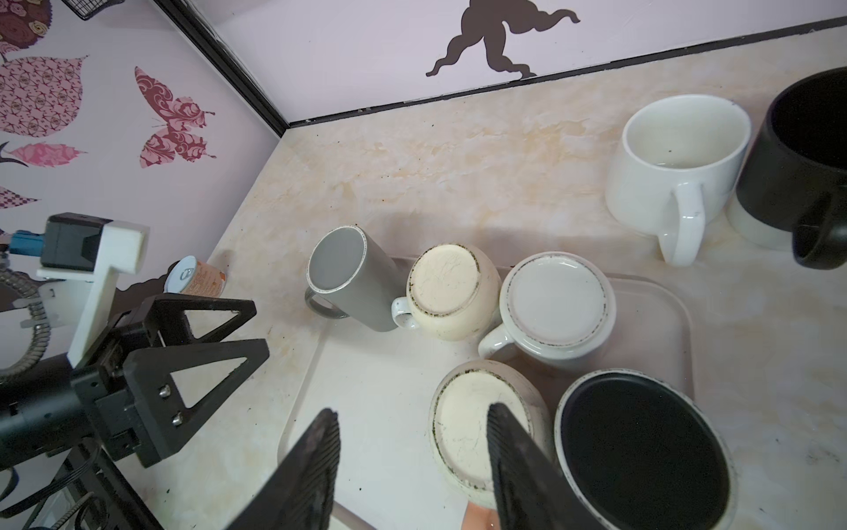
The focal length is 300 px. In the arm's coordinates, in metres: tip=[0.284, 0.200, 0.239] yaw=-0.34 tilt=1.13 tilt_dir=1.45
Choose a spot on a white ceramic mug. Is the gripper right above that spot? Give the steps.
White ceramic mug: pixel (677, 159)
Going straight down, the gripper lands at: (515, 455)
Offset right in the image: about 0.220 m
Offset up in the image: about 0.240 m
Image right, in the arm's axes = (cos(yaw), sin(yaw)) = (cos(-0.34), sin(-0.34)) = (0.943, -0.333)
Image up, in the arm's axes = (-sin(yaw), cos(yaw)) = (0.333, 0.943)
Move = offset right * image right + offset up * image up = 0.220 * (0.943, -0.333) + 0.240 * (0.333, 0.943) = (0.287, 0.153) m
Goal = tip + move = (0.284, 0.200) + (0.287, 0.153) = (0.571, 0.353) m
Length of the move = sqrt(0.287^2 + 0.153^2) = 0.325 m
Lined up (within 0.02 m)? 0.325 >= 0.02, so no
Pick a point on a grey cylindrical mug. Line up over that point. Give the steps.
Grey cylindrical mug: pixel (354, 277)
Going straight down, the gripper lands at: (515, 455)
Offset right in the image: about -0.104 m
Offset up in the image: about 0.133 m
Image right, in the arm's axes = (cos(yaw), sin(yaw)) = (cos(-0.34), sin(-0.34)) = (0.943, -0.333)
Image up, in the arm's axes = (-sin(yaw), cos(yaw)) = (0.333, 0.943)
Move = offset right * image right + offset up * image up = -0.104 * (0.943, -0.333) + 0.133 * (0.333, 0.943) = (-0.054, 0.160) m
Goal = tip + move = (0.284, 0.200) + (-0.054, 0.160) = (0.230, 0.360) m
Length of the move = sqrt((-0.054)^2 + 0.160^2) = 0.169 m
Lined up before moving (within 0.02 m)? 0.169 >= 0.02, so no
